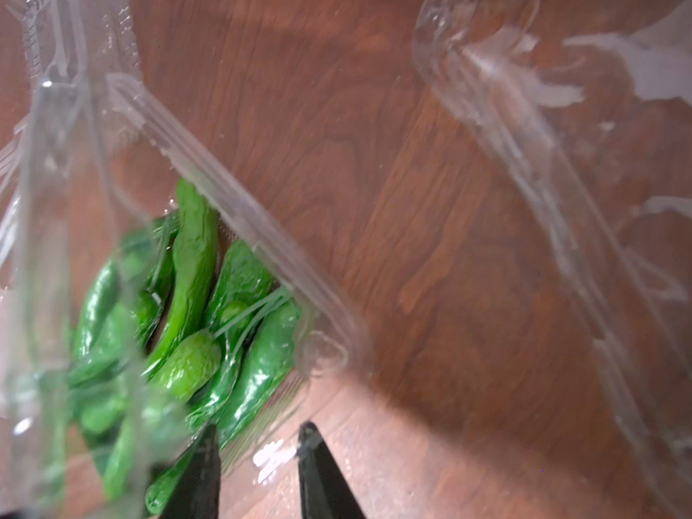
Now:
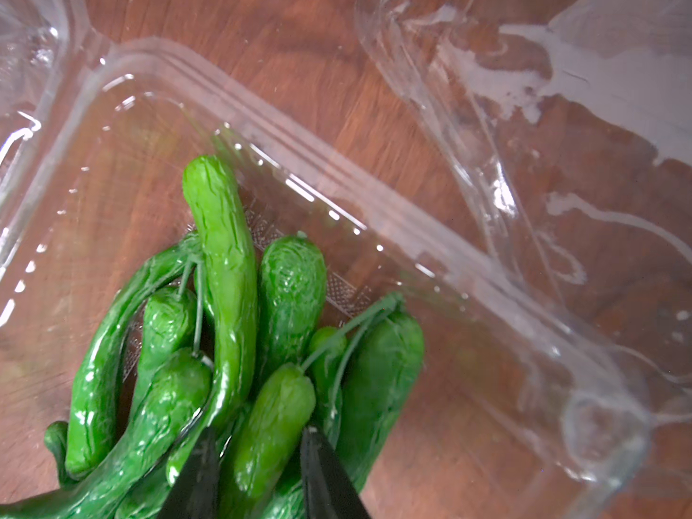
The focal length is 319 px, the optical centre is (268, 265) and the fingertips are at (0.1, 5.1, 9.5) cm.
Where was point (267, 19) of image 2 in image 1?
[333, 59]
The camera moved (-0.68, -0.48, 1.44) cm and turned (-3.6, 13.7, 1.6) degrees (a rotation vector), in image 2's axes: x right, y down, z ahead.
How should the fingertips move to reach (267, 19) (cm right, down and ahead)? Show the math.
Match in image 1: (333, 59)
Lens distortion: small
Corrected for the turn = (333, 59) rotated by (3.6, -13.7, -1.6) degrees = (251, 33)
Shift in x = 251 - 267 = -16 px
Pixels from centre = 251 - 268 = -17 px
Depth = (focal length × move right - pixels from centre × move ahead) / shift = (319 × (-0.68) - (-17) × 1.44) / (-16) = (-216.92 - (-24.48)) / (-16) = -192.44 / (-16) = 12.0 cm
Right of the camera ≈ -0.1 cm
Down from the camera ≈ -8.7 cm
From the fingertips = (right, down, depth) - fingertips = (-0.1, -8.7, 12.0) - (0.1, 5.1, 9.5) = (-0.2, -13.8, 2.5) cm
Between the fingers? no
